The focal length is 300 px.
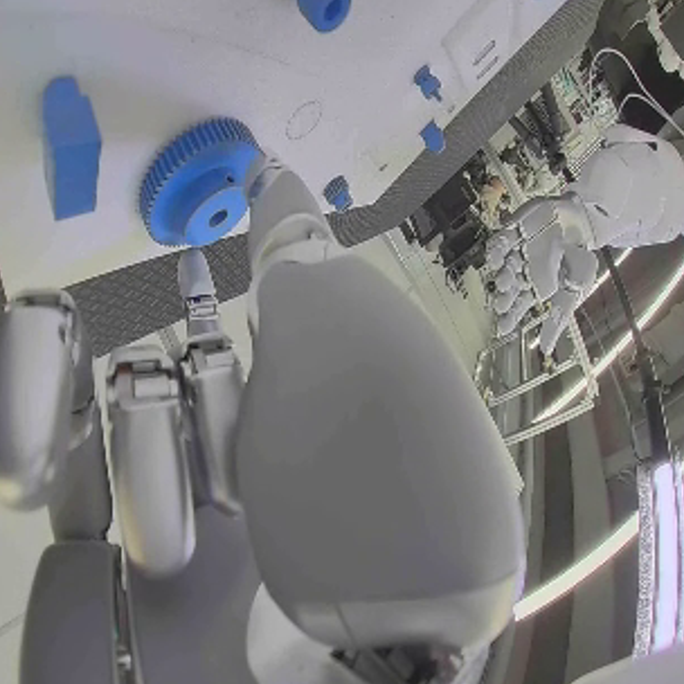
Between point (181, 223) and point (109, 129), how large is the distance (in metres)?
0.049

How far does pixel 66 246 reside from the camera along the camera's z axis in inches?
3.64

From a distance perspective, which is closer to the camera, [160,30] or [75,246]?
[160,30]

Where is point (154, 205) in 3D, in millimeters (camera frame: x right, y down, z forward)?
(-75, -44, 102)

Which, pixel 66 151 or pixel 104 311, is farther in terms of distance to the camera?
pixel 104 311

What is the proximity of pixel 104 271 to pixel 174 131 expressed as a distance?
82mm

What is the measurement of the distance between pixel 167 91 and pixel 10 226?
0.235 ft

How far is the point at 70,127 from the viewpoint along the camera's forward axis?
0.145ft

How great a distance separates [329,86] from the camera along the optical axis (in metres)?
0.136

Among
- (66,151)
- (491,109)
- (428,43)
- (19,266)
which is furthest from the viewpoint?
(491,109)

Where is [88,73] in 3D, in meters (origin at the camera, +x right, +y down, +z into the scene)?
(-0.067, -0.060, 0.050)

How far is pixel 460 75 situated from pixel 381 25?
13.6 centimetres

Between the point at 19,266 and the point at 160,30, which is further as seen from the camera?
the point at 19,266

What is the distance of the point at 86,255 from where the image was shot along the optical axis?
0.108 m

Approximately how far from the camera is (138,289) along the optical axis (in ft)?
0.583

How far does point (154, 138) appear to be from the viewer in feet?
0.288

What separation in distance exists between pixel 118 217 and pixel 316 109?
112mm

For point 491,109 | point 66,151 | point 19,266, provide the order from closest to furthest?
1. point 66,151
2. point 19,266
3. point 491,109

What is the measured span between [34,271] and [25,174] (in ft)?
0.170

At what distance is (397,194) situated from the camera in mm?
470

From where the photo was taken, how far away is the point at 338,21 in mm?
67

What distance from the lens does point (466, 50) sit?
0.176 metres

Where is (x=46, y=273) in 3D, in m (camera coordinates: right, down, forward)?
(-0.134, -0.023, 0.093)
